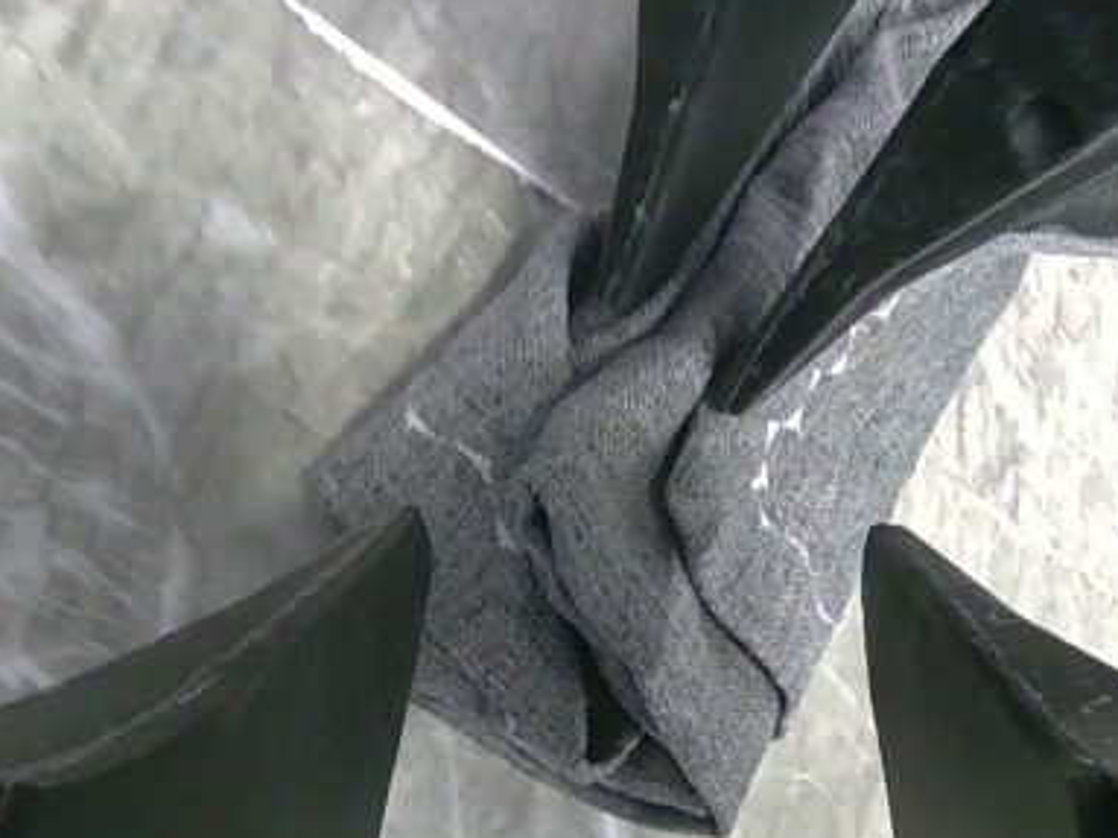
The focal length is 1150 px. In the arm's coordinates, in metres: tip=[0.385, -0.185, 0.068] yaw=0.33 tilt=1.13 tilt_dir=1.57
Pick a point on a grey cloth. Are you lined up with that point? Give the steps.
Grey cloth: at (649, 556)
Spot straight below the gripper: (585, 554)
Gap right in the image ≈ 0.010 m
Gap up in the image ≈ 0.000 m
Image right, in the arm's axes = (cos(yaw), sin(yaw)) = (cos(0.33), sin(0.33)) = (0.946, 0.324)
Image up, in the arm's axes = (-sin(yaw), cos(yaw)) = (-0.324, 0.946)
Move = gap right × image right + gap up × image up = 0.010 × (0.946, 0.324) + 0.000 × (-0.324, 0.946) = (0.009, 0.003) m
New position = tip + move = (0.385, -0.185) + (0.009, 0.003) = (0.394, -0.182) m
Length of the move = √(0.009² + 0.003²) = 0.009 m
Lined up (within 0.02 m)? 0.009 < 0.02, so yes
